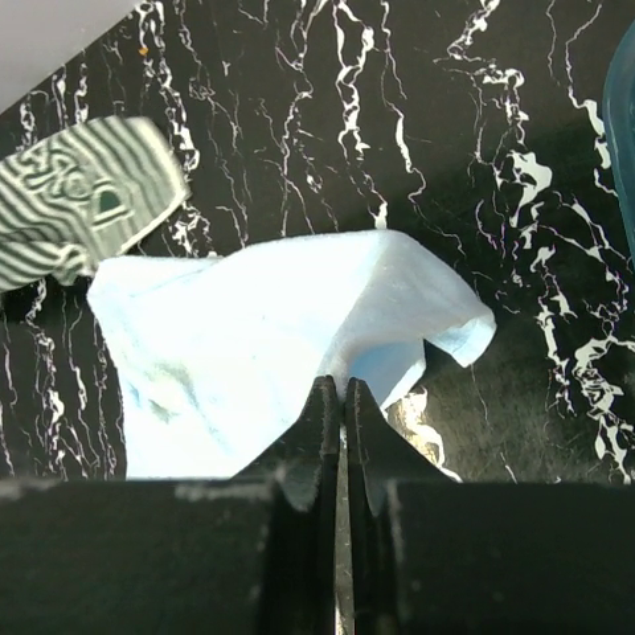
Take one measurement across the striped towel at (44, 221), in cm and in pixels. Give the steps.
Physical size ~ 15.4 cm
Edge pixels: (15, 155), (71, 282)
Size in the image = sqrt((71 - 15)**2 + (282 - 155)**2) = 139 px
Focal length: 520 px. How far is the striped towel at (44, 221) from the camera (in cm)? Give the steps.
Distance from the camera = focal length * physical size / size in the image = 520 * 15.4 / 139 = 57.6 cm
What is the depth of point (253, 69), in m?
0.510
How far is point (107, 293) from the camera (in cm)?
57.8
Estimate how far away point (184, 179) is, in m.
0.549
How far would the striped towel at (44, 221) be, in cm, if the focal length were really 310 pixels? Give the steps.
Distance from the camera = focal length * physical size / size in the image = 310 * 15.4 / 139 = 34.3 cm
